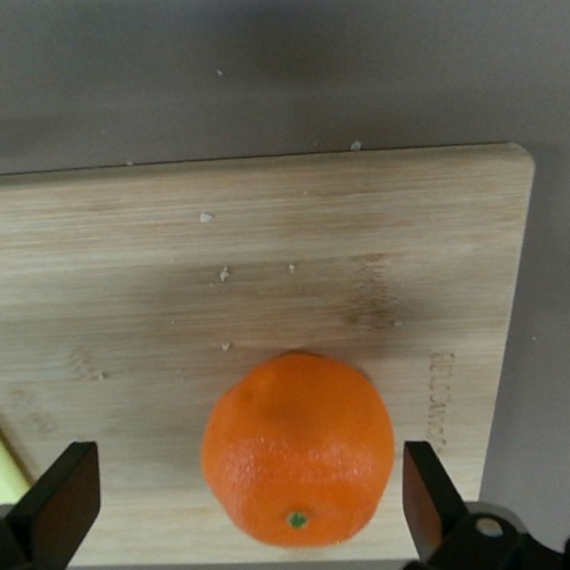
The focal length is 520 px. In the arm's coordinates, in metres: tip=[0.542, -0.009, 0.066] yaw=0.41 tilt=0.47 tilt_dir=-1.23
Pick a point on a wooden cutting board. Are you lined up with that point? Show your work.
Wooden cutting board: at (255, 279)
Spot straight below the gripper: (257, 401)
Error right in the picture ≈ -0.002 m
Error up in the picture ≈ 0.029 m
Picture right, in the arm's axes = (cos(yaw), sin(yaw)) = (cos(0.41), sin(0.41)) = (0.917, 0.399)
Picture up, in the arm's axes = (-sin(yaw), cos(yaw)) = (-0.399, 0.917)
Move = error right · picture right + error up · picture up = -0.002 · (0.917, 0.399) + 0.029 · (-0.399, 0.917) = (-0.013, 0.026) m
Goal = tip + move = (0.542, -0.009) + (-0.013, 0.026) = (0.529, 0.017) m
Distance to move = √((-0.013)² + 0.026²) = 0.029 m
Lined up (within 0.02 m)? 0.029 ≥ 0.02, so no
